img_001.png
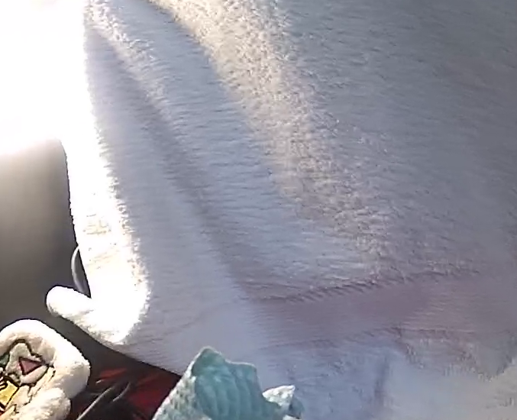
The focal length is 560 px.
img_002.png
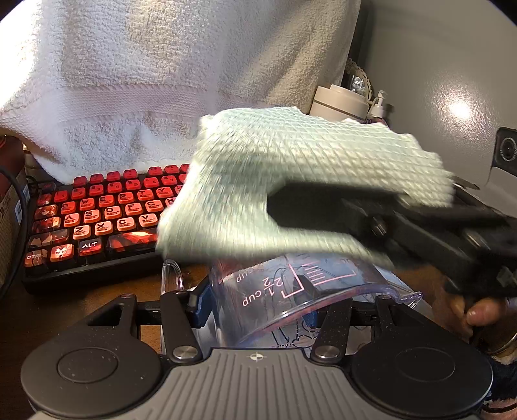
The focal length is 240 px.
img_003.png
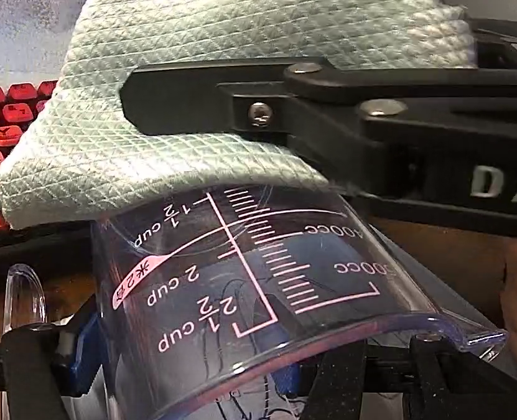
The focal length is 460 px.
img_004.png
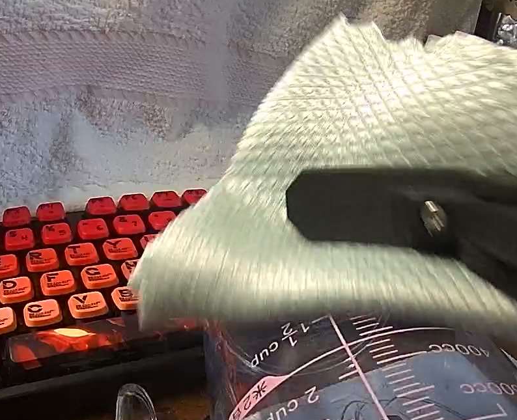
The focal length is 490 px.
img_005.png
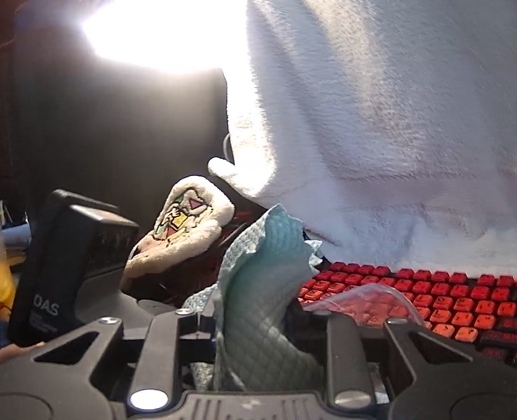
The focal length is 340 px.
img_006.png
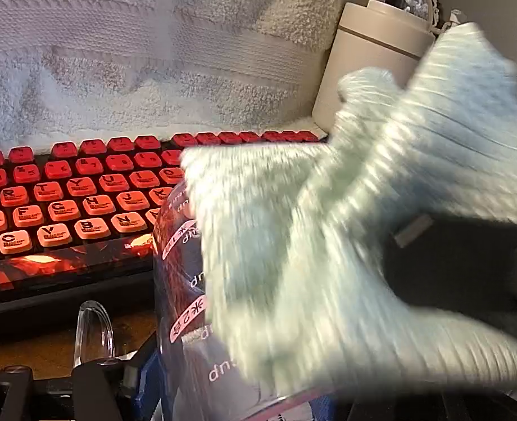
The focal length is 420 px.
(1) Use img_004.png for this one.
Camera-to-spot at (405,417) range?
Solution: 8 cm
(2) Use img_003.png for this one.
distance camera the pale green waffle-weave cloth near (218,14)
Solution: 10 cm
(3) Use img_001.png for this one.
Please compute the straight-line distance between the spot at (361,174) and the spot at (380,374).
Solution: 13 cm
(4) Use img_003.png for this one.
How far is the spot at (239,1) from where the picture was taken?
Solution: 10 cm
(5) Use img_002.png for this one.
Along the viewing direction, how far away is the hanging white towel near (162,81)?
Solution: 21 cm
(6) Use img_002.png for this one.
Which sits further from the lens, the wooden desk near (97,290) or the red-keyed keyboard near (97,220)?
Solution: the red-keyed keyboard
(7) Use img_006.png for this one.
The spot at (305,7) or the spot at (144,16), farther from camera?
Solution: the spot at (305,7)
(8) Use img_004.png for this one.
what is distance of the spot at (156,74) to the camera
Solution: 33 cm
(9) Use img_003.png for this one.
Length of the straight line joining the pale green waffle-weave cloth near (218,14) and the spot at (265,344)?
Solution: 7 cm
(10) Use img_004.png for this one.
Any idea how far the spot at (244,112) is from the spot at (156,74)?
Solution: 8 cm
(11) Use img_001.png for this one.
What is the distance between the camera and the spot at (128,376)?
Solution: 38 cm
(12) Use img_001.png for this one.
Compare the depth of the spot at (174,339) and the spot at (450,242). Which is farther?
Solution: the spot at (174,339)
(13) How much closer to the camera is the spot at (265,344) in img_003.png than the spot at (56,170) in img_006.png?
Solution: 14 cm
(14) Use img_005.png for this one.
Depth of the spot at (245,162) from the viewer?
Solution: 45 cm
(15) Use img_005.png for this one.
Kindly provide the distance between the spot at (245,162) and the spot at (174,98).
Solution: 17 cm
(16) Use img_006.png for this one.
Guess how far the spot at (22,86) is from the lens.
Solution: 24 cm
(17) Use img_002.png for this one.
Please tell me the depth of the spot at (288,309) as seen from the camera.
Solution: 8 cm
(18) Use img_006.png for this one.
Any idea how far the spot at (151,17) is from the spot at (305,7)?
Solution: 15 cm
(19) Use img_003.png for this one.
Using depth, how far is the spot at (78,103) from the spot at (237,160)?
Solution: 4 cm
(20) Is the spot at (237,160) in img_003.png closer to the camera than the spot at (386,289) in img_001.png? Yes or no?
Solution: yes
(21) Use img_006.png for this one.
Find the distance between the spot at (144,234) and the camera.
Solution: 19 cm
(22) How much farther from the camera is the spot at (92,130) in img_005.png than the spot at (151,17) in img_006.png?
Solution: 16 cm
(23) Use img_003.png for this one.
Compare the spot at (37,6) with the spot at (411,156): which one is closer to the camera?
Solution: the spot at (411,156)
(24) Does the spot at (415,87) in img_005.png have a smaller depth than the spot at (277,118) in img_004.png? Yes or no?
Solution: no
